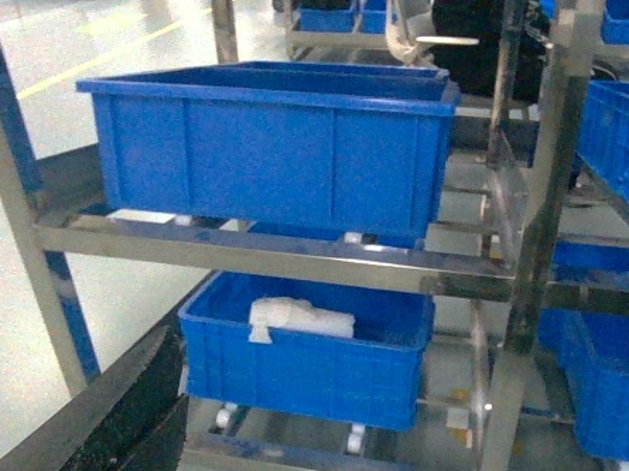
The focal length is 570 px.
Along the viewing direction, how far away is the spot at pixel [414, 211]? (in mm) 701 mm
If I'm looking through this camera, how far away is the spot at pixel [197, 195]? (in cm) 77.0 cm
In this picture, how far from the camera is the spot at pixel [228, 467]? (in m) 0.956 m
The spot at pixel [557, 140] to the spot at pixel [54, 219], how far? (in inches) 25.2 in
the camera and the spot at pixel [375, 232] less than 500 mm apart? nope
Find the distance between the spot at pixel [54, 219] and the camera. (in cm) 79.4 cm
